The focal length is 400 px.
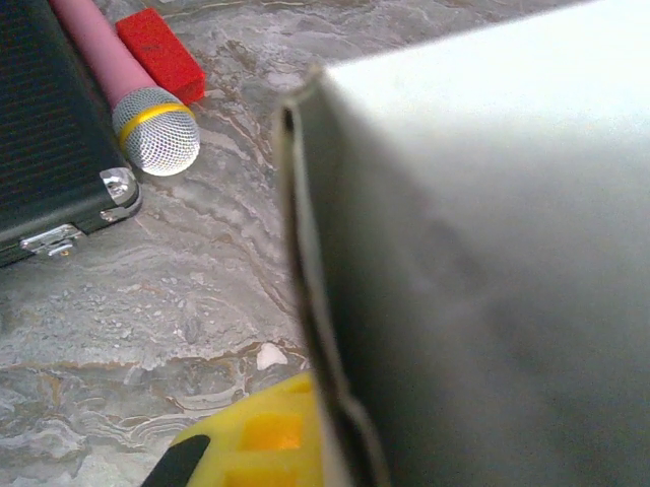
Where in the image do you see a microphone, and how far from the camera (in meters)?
(154, 130), 0.241 meters

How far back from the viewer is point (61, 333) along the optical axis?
0.25m

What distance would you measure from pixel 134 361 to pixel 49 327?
0.06 meters

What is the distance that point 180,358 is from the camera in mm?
267

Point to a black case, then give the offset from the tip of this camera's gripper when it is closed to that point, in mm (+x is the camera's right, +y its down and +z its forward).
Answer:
(51, 132), offset (-148, -94, 115)

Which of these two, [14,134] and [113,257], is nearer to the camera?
[14,134]

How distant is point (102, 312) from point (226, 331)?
81 millimetres

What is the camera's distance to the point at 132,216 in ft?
0.84

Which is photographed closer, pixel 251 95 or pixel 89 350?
pixel 89 350

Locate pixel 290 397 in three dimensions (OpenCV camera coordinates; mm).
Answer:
(-8, 30, 78)

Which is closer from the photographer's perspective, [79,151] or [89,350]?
[79,151]

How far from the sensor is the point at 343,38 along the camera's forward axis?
35.4cm

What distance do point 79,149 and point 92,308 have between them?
0.347 feet

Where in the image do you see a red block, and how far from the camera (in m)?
(161,53), 0.271 m

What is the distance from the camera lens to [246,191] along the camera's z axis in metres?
0.30

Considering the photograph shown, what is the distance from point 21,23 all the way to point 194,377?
9.01 inches

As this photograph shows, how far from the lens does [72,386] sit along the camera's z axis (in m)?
0.25

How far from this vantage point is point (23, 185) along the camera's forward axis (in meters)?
0.20

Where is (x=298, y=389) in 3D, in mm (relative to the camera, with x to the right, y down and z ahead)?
(-7, 30, 83)

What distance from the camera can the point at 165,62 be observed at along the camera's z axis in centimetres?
27.1
